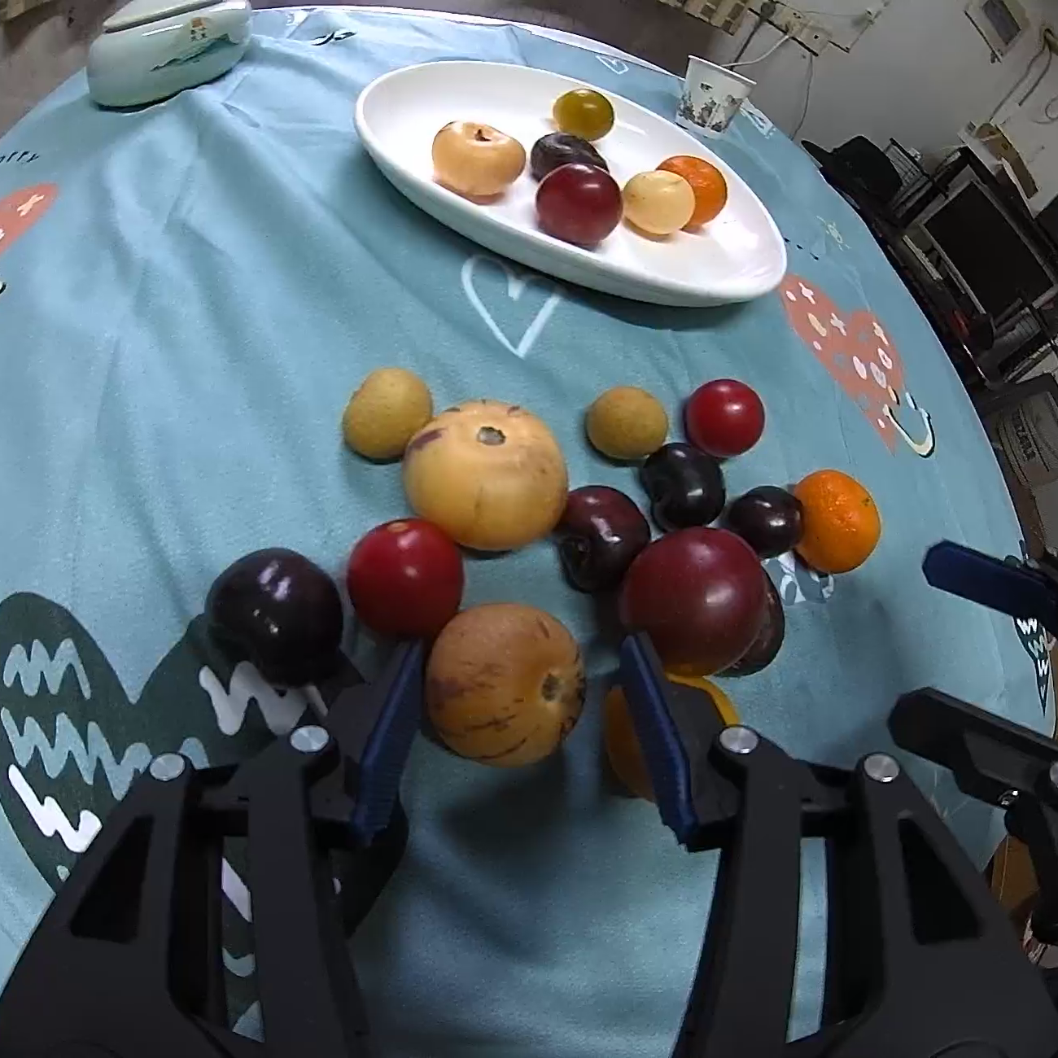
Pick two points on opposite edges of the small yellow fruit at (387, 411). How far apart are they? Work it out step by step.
Physical size ≈ 2.8 cm
Endpoints: (355, 451), (416, 376)
Apparent size = √((416 − 355)² + (451 − 376)²) = 97 px
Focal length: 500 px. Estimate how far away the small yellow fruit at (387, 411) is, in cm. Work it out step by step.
Depth = focal length × physical size ÷ apparent size = 500 × 2.8 ÷ 97 = 14.4 cm
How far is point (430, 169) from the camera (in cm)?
19.5
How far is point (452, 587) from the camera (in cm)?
11.8
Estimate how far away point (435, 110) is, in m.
0.220
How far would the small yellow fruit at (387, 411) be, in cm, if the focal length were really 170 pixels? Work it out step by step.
Depth = focal length × physical size ÷ apparent size = 170 × 2.8 ÷ 97 = 4.9 cm
